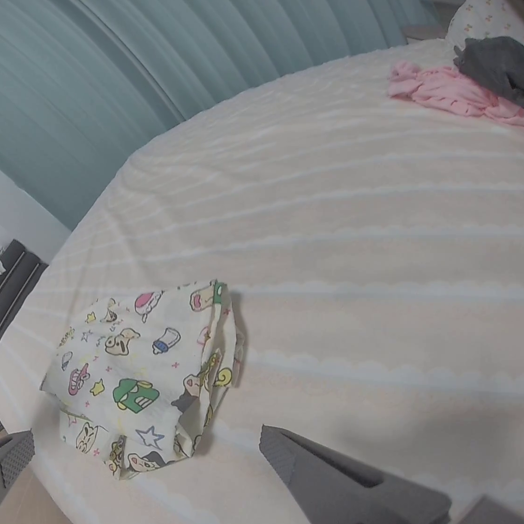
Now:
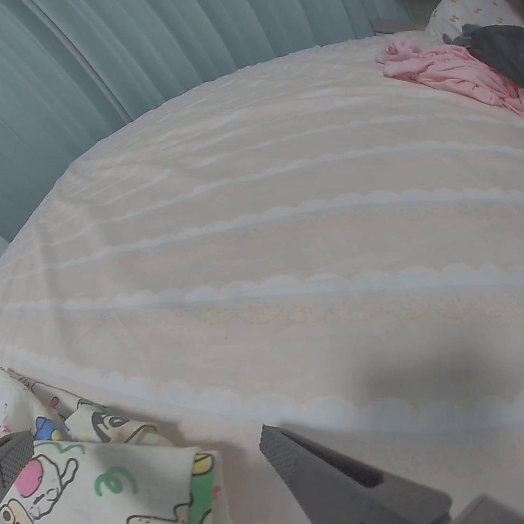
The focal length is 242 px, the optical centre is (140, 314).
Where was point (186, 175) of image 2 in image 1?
[229, 178]
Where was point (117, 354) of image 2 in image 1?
[185, 278]
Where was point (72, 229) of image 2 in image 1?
[144, 212]
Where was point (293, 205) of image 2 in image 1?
[288, 199]
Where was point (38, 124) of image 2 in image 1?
[98, 120]
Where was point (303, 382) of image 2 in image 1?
[276, 277]
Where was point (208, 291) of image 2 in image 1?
[236, 244]
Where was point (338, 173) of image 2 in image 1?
[319, 179]
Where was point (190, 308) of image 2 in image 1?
[226, 252]
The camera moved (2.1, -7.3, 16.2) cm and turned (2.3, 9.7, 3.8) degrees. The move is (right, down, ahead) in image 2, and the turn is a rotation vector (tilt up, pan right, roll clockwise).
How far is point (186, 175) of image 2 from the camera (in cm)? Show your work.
Same point in image 1: (229, 178)
Lens distortion: too large to triangulate
Depth ≈ 30.1 cm
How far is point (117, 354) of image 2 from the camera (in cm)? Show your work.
Same point in image 1: (185, 278)
Lens distortion: small
Without the rotation = (185, 278) rotated by (-2.3, -9.7, -3.8) degrees = (141, 287)
Shift in y = 287 - 354 = -67 px
Pixels from centre = 287 - 314 = -27 px
Depth = (focal length * move down - pixels from centre * move ahead) / shift = (242 * (-7.3) - (-27) * 16.2) / (-67) = (-1766.6 - (-437.4)) / (-67) = -1329.2 / (-67) = 19.8 cm
